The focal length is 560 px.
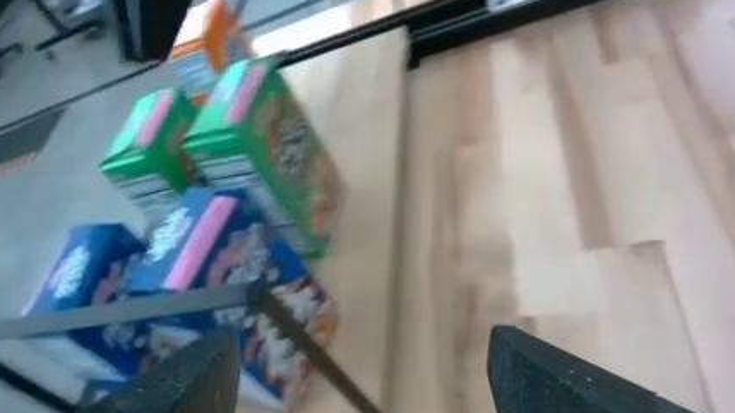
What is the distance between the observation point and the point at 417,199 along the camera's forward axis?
1.518ft

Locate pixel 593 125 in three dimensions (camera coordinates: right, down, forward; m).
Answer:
(0.170, -0.060, 0.445)

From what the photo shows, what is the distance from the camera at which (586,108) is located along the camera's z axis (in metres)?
0.460

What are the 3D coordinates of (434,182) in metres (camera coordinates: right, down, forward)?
(0.054, -0.019, 0.468)

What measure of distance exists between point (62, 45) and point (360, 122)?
4.460 metres

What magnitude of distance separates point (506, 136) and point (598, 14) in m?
0.160

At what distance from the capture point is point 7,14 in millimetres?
4808

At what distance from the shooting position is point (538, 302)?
36.1cm

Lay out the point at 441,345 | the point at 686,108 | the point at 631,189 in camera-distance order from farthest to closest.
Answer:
the point at 686,108 → the point at 631,189 → the point at 441,345

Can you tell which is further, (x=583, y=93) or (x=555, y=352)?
(x=583, y=93)

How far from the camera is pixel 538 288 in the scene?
0.367 metres

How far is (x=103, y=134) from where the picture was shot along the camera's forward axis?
9.410ft

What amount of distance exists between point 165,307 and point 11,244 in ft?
9.154

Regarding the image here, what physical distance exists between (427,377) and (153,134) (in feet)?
0.772

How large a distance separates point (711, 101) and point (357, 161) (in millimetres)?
255

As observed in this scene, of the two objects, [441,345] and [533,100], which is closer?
[441,345]

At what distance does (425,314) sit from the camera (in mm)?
385

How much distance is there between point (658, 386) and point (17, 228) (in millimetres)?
2924

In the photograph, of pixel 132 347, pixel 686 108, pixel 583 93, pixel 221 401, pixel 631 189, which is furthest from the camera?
pixel 583 93

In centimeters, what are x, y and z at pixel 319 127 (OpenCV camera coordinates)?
(-4.4, -7.0, 50.5)

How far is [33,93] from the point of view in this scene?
12.192 feet

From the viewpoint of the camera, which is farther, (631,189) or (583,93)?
(583,93)

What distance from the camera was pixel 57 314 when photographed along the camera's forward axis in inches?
9.45
